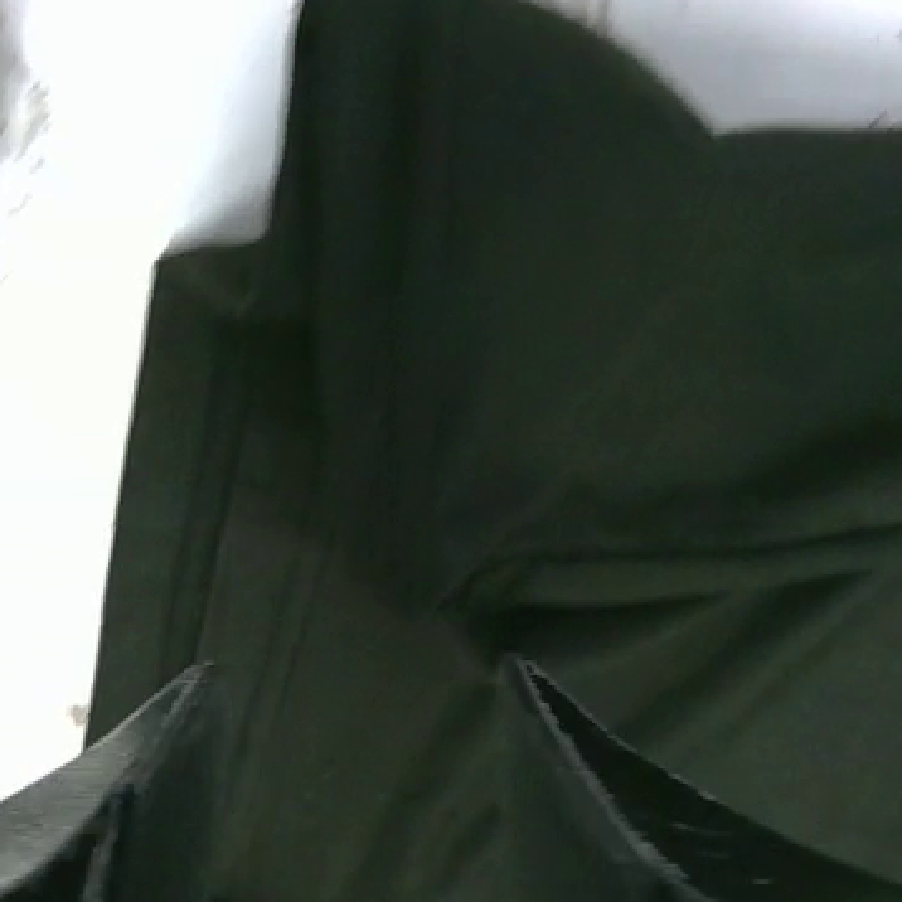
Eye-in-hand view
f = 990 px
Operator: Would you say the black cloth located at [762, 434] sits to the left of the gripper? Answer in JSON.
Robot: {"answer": false}
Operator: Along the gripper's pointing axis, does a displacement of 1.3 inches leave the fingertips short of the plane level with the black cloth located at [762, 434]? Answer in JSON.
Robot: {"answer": true}
